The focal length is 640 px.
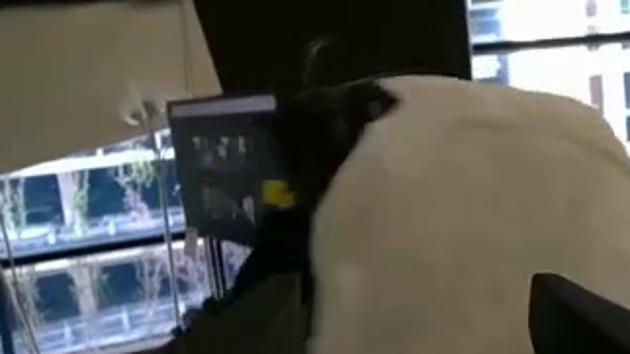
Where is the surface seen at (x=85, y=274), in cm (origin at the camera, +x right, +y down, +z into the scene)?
(-120.0, 51.6, 340.7)

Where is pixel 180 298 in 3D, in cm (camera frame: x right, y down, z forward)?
(-71.7, 65.8, 347.6)

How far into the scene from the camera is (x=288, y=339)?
9.2cm

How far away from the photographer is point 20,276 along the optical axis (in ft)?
10.998

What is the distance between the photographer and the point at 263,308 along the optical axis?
0.293 feet

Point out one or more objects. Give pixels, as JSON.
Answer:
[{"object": "hanging garment", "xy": [466, 266]}]

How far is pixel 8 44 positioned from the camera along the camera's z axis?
284.8cm

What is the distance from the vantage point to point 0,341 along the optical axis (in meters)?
3.324

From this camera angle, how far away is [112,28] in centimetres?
289.6

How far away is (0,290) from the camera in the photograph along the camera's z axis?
3.305 meters

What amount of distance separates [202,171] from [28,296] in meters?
2.392

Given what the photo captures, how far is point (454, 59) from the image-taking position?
10.024 feet

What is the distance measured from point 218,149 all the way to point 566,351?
1.289 m
